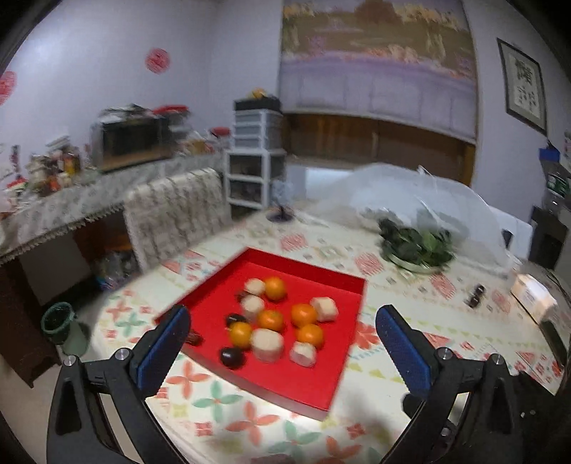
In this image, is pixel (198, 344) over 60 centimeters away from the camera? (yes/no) No
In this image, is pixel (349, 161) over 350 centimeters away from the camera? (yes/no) No
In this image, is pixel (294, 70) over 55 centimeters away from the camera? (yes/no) Yes
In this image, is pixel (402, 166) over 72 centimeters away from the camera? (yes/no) Yes
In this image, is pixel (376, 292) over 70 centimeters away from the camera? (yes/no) No
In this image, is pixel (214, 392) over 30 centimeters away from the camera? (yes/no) No
